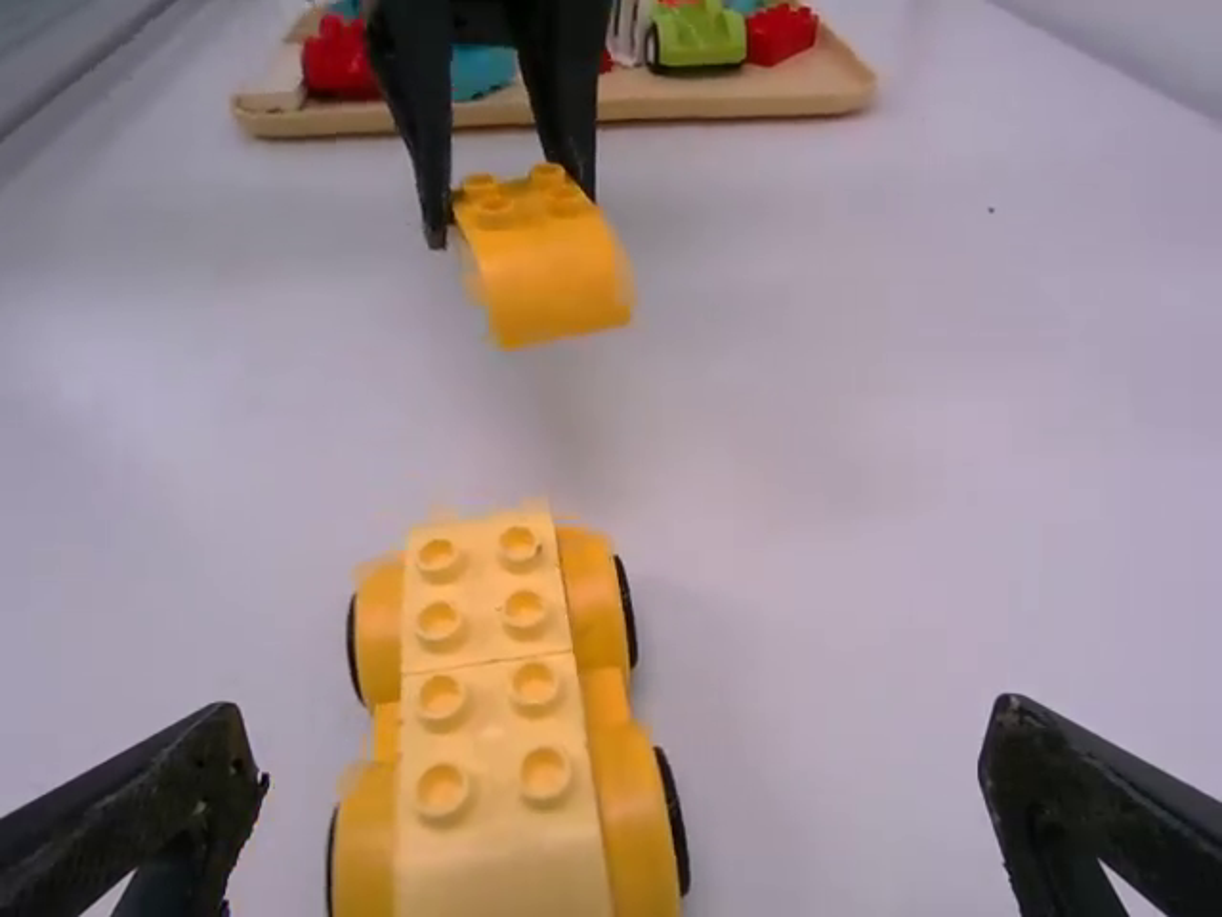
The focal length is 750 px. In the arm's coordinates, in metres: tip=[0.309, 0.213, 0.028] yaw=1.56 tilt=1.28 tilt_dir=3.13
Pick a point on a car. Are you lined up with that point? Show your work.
Car: pixel (503, 726)
Going straight down, the gripper lands at: (619, 848)
Gap right in the image ≈ -0.020 m
Gap up in the image ≈ 0.019 m
Image right, in the arm's axes = (cos(yaw), sin(yaw)) = (cos(1.56), sin(1.56)) = (0.011, 1.000)
Image up, in the arm's axes = (-sin(yaw), cos(yaw)) = (-1.000, 0.011)
Move = gap right × image right + gap up × image up = -0.020 × (0.011, 1.000) + 0.019 × (-1.000, 0.011) = (-0.019, -0.020) m
Target = tip + move = (0.309, 0.213) + (-0.019, -0.020) = (0.290, 0.193) m
Length of the move = √((-0.019)² + (-0.020)²) = 0.028 m
Lined up (within 0.02 m)? 0.028 ≥ 0.02, so no
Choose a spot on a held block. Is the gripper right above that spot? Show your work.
Held block: pixel (545, 268)
Going straight down, the gripper lands at: (619, 848)
Gap right in the image ≈ -0.016 m
Gap up in the image ≈ 0.106 m
Image right, in the arm's axes = (cos(yaw), sin(yaw)) = (cos(1.56), sin(1.56)) = (0.011, 1.000)
Image up, in the arm's axes = (-sin(yaw), cos(yaw)) = (-1.000, 0.011)
Move = gap right × image right + gap up × image up = -0.016 × (0.011, 1.000) + 0.106 × (-1.000, 0.011) = (-0.106, -0.015) m
Target = tip + move = (0.309, 0.213) + (-0.106, -0.015) = (0.203, 0.198) m
Length of the move = √((-0.106)² + (-0.015)²) = 0.107 m
Lined up (within 0.02 m)? 0.107 ≥ 0.02, so no
